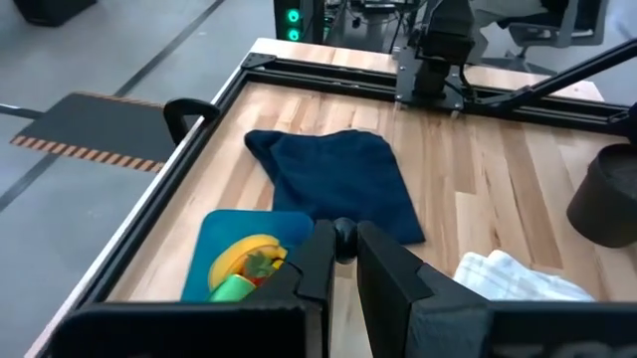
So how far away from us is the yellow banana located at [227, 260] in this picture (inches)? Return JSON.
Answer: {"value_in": 14.9}
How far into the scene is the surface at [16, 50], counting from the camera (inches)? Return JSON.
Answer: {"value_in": 93.9}
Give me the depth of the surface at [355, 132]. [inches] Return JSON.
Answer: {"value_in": 22.1}
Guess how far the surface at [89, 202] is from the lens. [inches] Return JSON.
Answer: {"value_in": 58.7}
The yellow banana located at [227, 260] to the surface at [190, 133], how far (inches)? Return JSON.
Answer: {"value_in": 10.8}
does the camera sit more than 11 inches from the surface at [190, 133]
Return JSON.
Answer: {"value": true}
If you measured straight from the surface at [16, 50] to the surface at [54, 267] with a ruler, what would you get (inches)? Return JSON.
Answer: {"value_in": 82.7}
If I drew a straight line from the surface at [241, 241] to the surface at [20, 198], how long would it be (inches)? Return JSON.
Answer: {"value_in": 67.8}
